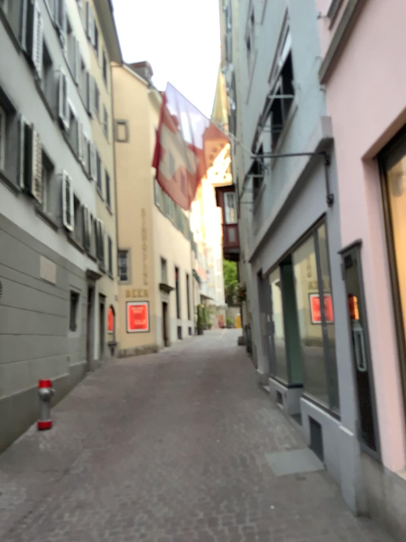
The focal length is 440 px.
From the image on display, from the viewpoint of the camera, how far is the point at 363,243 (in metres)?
3.16

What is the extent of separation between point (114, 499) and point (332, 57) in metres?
4.46

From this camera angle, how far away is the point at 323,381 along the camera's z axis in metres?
4.50

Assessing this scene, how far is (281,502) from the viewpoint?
3738mm

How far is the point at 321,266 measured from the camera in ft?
13.9

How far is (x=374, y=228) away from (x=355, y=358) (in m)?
1.00

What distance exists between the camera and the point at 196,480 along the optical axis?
174 inches

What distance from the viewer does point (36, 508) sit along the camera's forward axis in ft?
13.7

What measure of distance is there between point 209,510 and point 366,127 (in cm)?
326

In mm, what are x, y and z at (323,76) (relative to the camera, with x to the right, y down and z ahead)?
(1088, -1754, 4031)

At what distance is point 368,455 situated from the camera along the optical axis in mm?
3191

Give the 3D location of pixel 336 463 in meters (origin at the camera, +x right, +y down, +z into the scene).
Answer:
(1.15, 1.69, 3.87)

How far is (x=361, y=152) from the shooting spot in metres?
3.04

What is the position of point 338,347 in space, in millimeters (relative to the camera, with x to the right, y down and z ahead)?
(1141, 659, 3764)

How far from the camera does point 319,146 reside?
4.16 m
